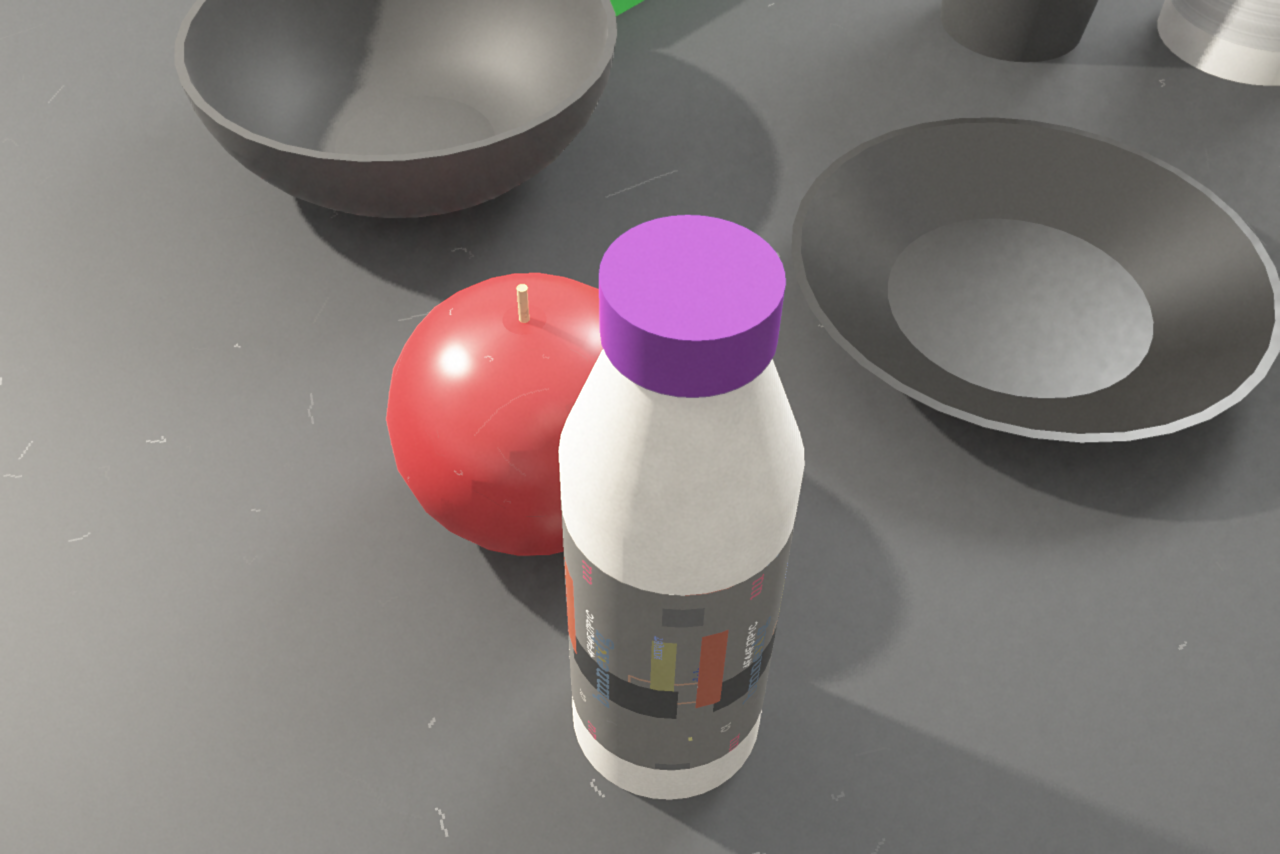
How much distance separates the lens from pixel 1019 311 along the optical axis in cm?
40.1

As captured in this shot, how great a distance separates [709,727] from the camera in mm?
272

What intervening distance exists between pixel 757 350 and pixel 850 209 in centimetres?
22.9

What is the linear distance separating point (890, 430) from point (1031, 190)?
11.8 cm

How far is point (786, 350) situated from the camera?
0.394 m

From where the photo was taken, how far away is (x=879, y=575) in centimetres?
33.8

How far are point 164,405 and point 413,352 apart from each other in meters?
0.108

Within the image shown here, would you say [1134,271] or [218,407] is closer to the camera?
[218,407]

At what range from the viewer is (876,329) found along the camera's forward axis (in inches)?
15.21

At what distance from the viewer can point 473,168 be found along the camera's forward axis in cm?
38.5

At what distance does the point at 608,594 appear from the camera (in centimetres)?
23.9

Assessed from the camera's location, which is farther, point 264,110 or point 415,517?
point 264,110

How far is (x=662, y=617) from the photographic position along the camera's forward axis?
23.8 cm

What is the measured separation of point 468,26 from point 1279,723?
0.359 metres

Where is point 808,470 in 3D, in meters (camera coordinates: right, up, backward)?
(0.048, -0.012, -0.362)

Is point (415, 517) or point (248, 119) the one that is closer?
point (415, 517)

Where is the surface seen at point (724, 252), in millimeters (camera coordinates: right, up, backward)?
(14, 29, -207)
